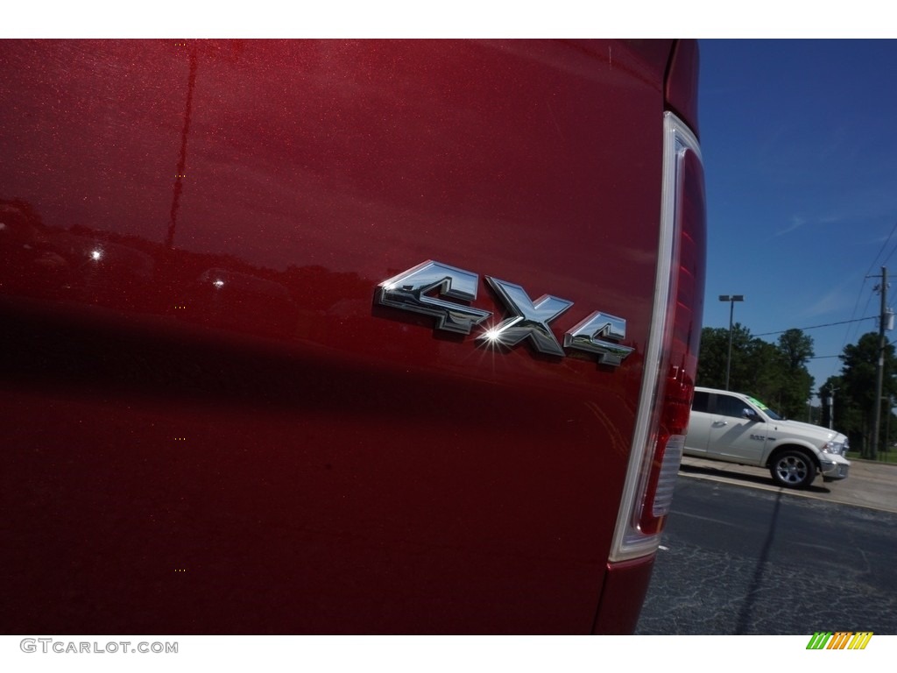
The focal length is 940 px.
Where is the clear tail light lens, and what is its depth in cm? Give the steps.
Location: (667, 349)
Edges: (642, 554), (693, 134)
Size in pixels = sqrt((693 - 642)^2 + (554 - 134)^2) = 423 px
True size: about 35.6 cm
Distance = focal length * true size / size in pixels = 940 * 35.6 / 423 = 79.1 cm
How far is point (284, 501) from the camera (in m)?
0.77
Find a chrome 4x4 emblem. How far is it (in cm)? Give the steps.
Location: (519, 307)
Edges: (383, 282), (632, 348)
Size in pixels = sqrt((632 - 383)^2 + (348 - 282)^2) = 258 px
True size: about 21.3 cm
Distance = focal length * true size / size in pixels = 940 * 21.3 / 258 = 77.6 cm
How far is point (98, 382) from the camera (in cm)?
76.6
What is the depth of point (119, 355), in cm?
76.6
